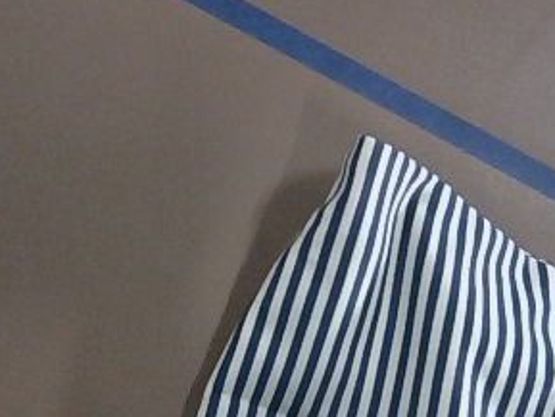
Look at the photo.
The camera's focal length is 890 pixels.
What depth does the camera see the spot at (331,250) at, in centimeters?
Roughly 27.3 centimeters from the viewpoint.
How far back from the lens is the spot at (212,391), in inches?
Roughly 10.5 inches from the viewpoint.
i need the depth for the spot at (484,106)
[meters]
It's roughly 0.306 meters from the lens.
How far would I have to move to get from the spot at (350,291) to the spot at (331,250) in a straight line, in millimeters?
Looks like 14 millimeters.
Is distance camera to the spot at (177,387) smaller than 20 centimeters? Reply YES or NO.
NO
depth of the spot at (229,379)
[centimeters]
26.7 centimeters, roughly.
